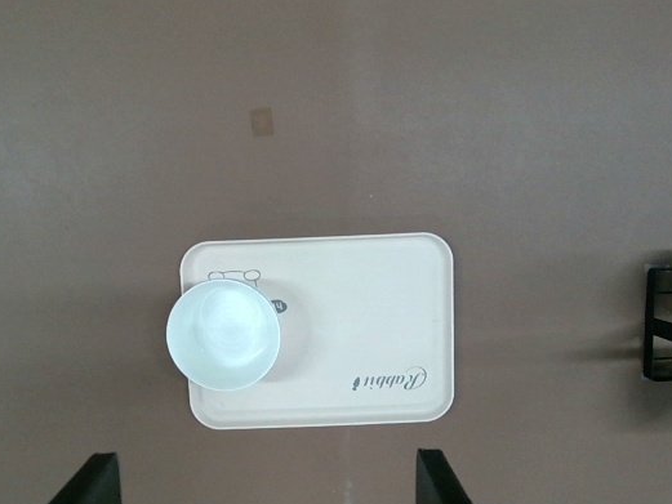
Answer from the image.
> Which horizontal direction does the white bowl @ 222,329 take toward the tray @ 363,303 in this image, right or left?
Right.
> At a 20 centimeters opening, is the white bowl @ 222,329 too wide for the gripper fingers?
No.
